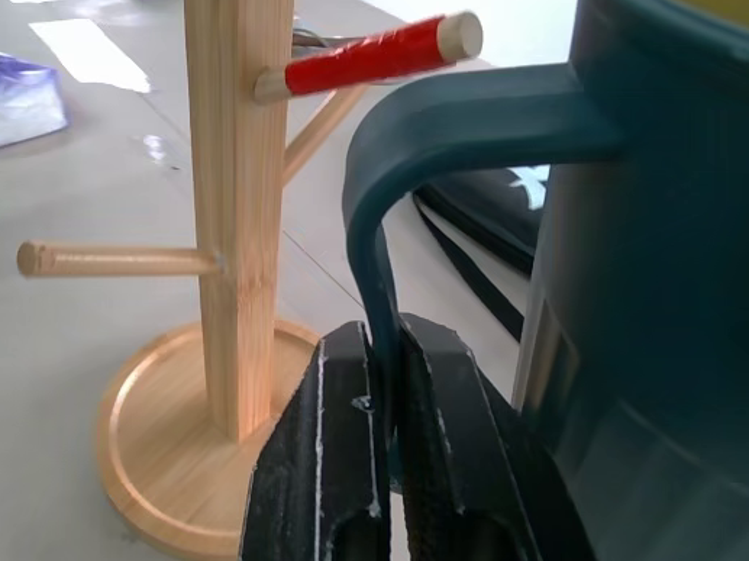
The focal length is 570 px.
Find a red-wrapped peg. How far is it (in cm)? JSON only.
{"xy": [365, 57], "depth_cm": 13.2}
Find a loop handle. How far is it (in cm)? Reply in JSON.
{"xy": [446, 145], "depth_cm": 6.4}
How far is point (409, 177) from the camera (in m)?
0.066
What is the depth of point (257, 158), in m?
0.171
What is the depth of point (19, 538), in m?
0.225
